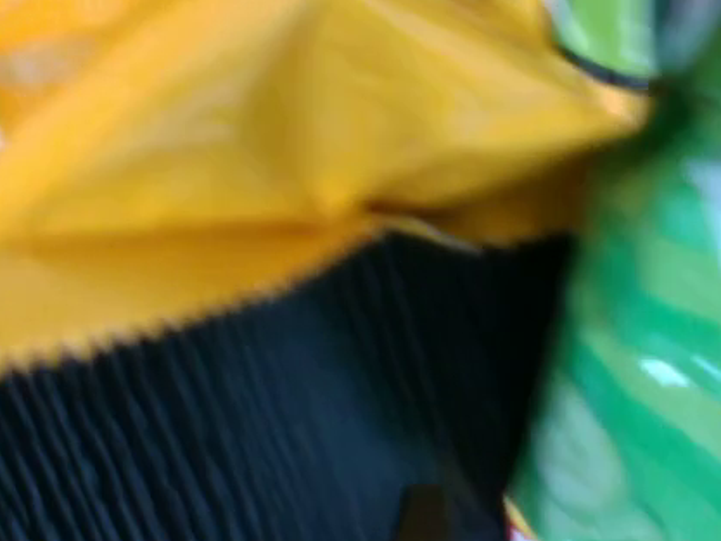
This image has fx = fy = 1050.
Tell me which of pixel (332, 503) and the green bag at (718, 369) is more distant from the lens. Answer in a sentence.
Of the two, pixel (332, 503) and the green bag at (718, 369), the farther is pixel (332, 503).
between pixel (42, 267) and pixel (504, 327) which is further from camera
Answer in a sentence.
Measured from the camera, the farther of pixel (42, 267) and pixel (504, 327) is pixel (504, 327).
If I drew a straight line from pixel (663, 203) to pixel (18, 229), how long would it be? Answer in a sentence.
The direct distance between pixel (663, 203) and pixel (18, 229) works out to 89 mm.
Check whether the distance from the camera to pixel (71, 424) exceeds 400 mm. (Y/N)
N
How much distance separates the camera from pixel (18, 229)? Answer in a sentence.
Pixel (18, 229) appears at a camera distance of 119 mm.
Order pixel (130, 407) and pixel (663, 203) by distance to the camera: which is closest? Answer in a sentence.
Out of pixel (130, 407) and pixel (663, 203), closest to the camera is pixel (663, 203).
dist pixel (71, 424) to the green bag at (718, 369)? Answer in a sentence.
Taking depth into account, pixel (71, 424) and the green bag at (718, 369) are 111 mm apart.
